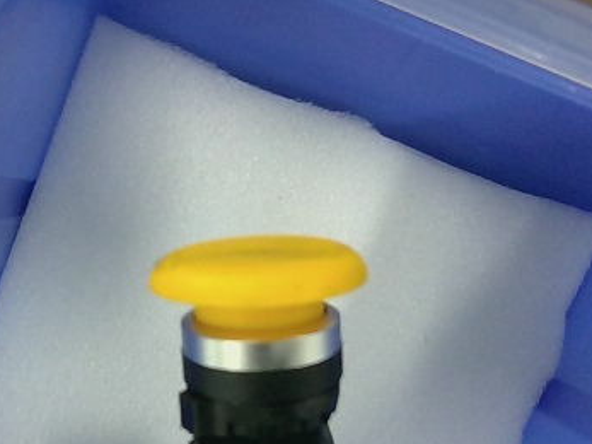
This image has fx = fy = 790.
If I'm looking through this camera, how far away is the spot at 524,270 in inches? 10.2 in
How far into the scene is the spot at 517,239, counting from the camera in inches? 10.2 in
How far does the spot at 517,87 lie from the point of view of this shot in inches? 8.7 in
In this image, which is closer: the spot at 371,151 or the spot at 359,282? the spot at 359,282
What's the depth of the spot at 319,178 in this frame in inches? 9.8 in
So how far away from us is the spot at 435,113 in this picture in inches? 9.4 in
